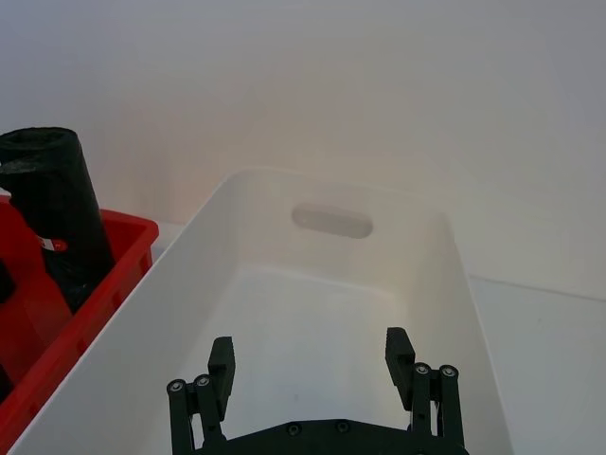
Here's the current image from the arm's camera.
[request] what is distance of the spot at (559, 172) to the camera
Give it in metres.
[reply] About 0.342 m.
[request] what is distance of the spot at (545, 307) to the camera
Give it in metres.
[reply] About 0.398 m.
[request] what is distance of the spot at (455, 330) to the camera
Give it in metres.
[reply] About 0.238 m.
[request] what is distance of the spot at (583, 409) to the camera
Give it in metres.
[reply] About 0.310 m.
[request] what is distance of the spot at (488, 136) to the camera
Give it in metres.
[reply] About 0.334 m.
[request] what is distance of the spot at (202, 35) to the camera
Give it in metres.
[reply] About 0.327 m.
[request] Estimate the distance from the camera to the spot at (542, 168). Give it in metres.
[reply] Roughly 0.342 m.
